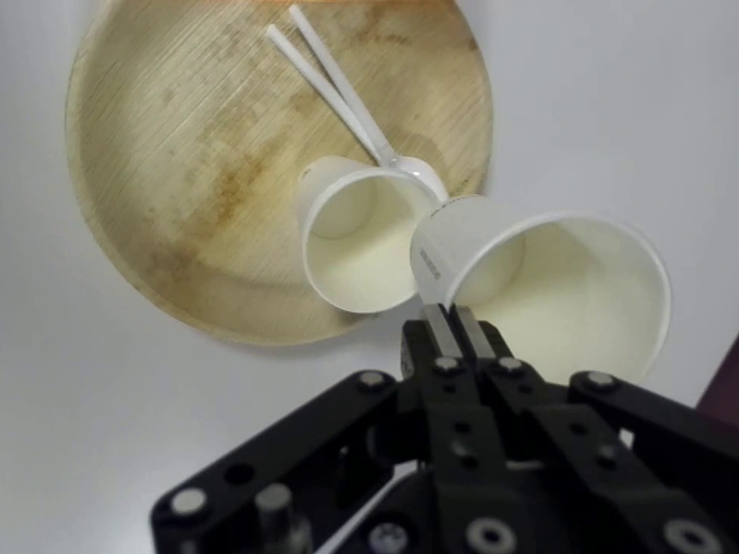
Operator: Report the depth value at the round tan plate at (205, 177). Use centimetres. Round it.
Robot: 33 centimeters
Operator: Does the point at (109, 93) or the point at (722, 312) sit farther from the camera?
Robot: the point at (722, 312)
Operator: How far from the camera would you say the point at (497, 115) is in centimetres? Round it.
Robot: 39 centimeters
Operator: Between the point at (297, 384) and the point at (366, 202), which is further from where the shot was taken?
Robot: the point at (297, 384)
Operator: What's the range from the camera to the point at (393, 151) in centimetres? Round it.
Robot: 36 centimeters
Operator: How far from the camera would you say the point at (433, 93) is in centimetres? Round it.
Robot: 34 centimeters
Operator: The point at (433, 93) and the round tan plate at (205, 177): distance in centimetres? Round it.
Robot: 15 centimeters
